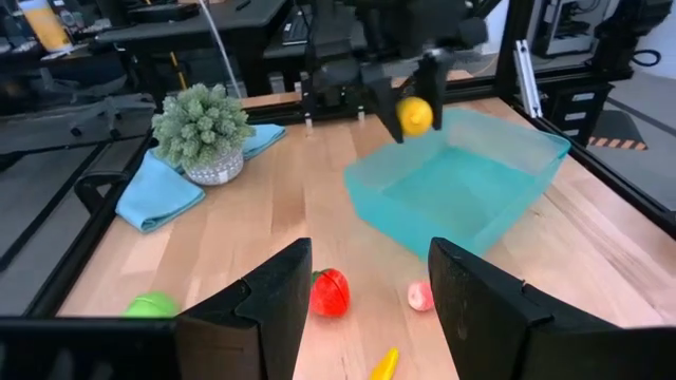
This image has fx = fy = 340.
check: width of the yellow lemon at <414, 110> < 2.8 inches? (Y/N)
Y

